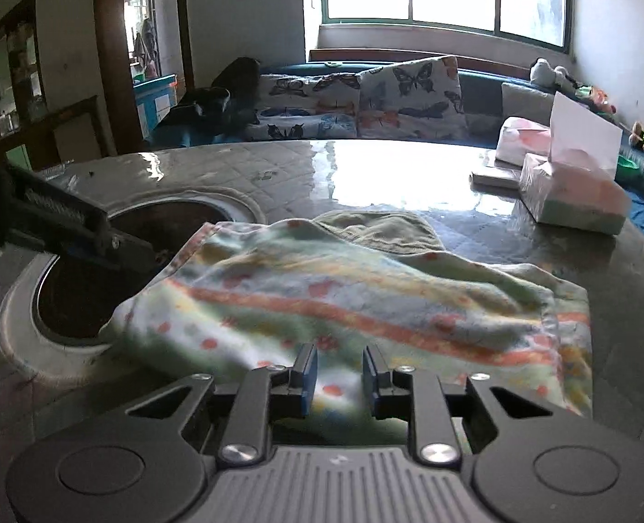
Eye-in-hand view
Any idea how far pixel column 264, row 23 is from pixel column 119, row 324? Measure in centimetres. They're about 215.4 cm apart.
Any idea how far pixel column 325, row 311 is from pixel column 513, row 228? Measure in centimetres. They're about 23.4 cm apart.
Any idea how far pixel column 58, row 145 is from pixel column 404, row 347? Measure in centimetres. They're about 348.4 cm apart.
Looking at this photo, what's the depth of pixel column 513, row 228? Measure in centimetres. I'd say 30.9 cm.
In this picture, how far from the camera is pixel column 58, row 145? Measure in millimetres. It's 2330 mm away.
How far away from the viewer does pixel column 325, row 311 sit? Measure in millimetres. Around 194 mm.
